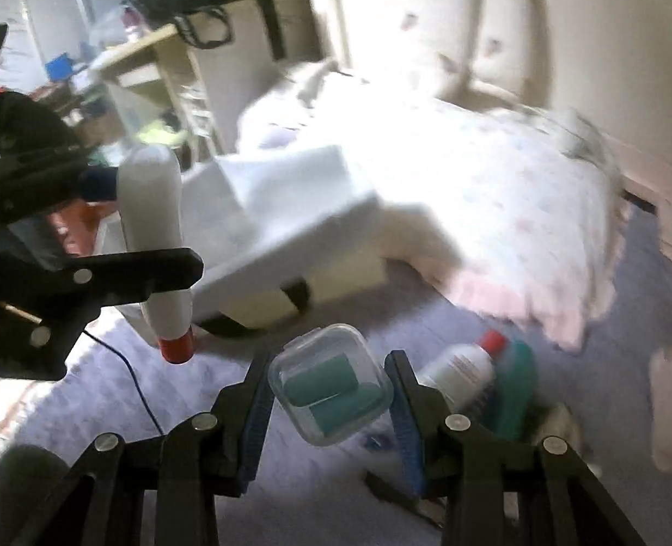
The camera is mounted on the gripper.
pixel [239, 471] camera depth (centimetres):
6.4
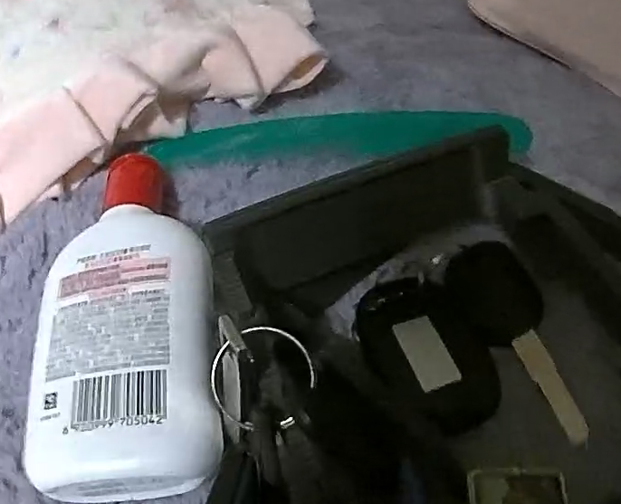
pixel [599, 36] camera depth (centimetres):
27.0
